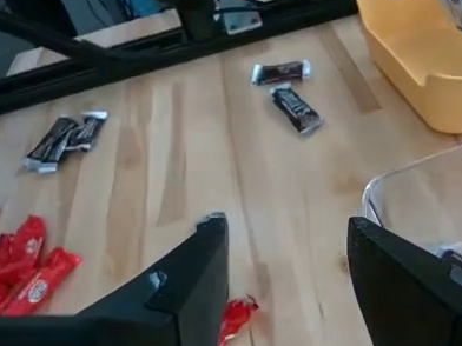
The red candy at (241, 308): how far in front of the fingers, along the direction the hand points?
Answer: The red candy at (241, 308): 128 mm.
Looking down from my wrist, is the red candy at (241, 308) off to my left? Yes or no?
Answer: yes
